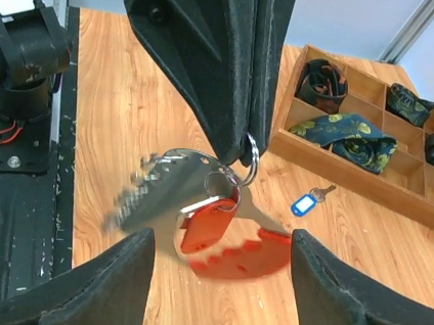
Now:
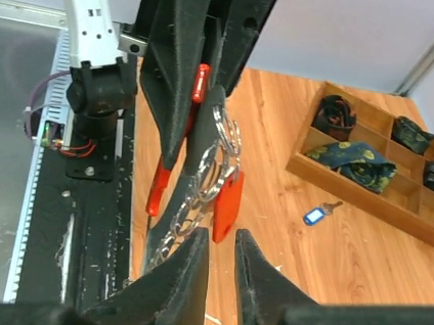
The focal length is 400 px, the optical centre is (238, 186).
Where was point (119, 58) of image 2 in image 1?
[38, 1]
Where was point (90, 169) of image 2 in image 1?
[15, 159]
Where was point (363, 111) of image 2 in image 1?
[352, 79]
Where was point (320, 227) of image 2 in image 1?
[312, 217]
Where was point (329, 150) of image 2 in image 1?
[317, 125]
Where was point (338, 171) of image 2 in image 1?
[330, 149]
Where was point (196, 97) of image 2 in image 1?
moved
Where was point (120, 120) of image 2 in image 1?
[56, 93]
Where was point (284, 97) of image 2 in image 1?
hidden
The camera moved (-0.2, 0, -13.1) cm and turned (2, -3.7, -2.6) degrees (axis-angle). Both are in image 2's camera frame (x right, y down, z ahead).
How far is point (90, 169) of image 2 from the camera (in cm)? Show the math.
Match in image 1: (15, 159)
Lens distortion: small
Without the rotation = (15, 159) rotated by (-2, 3.7, 2.6) degrees = (49, 164)
Shift in x = 49 - 90 = -41 px
Pixels from centre = 49 - 238 = -189 px
Depth = (focal length × move right - pixels from centre × move ahead) / shift = (400 × (-0.2) - (-189) × (-13.1)) / (-41) = (-80 - 2475.9) / (-41) = -2555.9 / (-41) = 62.3 cm
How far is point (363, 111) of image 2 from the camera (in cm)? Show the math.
Match in image 1: (352, 79)
Lens distortion: small
Without the rotation = (352, 79) rotated by (-2, 3.7, 2.6) degrees = (384, 98)
Shift in x = 384 - 363 = 21 px
Pixels from centre = 384 - 238 = 146 px
Depth = (focal length × move right - pixels from centre × move ahead) / shift = (400 × (-0.2) - 146 × (-13.1)) / 21 = (-80 - (-1912.6)) / 21 = 1832.6 / 21 = 87.3 cm
